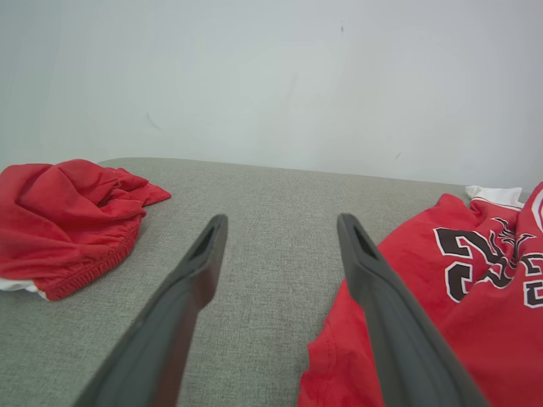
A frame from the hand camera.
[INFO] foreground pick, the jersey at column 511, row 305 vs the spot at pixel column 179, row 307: The spot at pixel column 179, row 307.
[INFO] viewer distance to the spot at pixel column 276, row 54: 0.54 m.
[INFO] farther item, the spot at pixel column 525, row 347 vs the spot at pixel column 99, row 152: The spot at pixel column 99, row 152.
